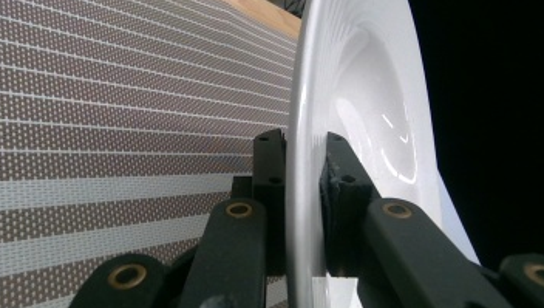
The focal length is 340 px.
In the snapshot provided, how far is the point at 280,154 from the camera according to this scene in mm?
102

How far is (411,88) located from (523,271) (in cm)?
16.0

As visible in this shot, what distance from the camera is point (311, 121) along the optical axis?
80 millimetres

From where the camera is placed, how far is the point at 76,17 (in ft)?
0.56

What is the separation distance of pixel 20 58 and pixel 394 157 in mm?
199

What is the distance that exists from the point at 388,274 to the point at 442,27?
4.203ft

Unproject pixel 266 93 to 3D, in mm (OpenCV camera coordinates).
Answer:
(-5, -49, 271)

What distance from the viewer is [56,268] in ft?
0.40

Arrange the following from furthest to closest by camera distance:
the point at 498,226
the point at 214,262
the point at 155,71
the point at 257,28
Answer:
the point at 498,226, the point at 257,28, the point at 155,71, the point at 214,262

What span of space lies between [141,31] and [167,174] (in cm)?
9.2

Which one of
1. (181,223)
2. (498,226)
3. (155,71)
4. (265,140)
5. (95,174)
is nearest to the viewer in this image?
(265,140)

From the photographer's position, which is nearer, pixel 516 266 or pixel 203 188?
pixel 516 266

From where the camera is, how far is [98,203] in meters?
0.14

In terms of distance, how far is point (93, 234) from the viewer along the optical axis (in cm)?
13.5

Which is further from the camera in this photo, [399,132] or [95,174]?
[399,132]

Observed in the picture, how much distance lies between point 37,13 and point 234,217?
0.508ft

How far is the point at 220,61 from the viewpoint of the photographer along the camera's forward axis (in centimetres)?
24.5

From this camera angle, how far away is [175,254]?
15.8cm

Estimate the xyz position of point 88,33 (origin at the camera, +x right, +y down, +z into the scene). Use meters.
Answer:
(-0.096, -0.063, 0.172)

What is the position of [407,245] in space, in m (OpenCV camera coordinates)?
(0.026, 0.018, 0.065)

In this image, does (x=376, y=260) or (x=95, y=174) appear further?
(x=95, y=174)

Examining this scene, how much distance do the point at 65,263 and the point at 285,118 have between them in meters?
0.19

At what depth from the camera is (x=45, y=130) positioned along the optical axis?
0.14m
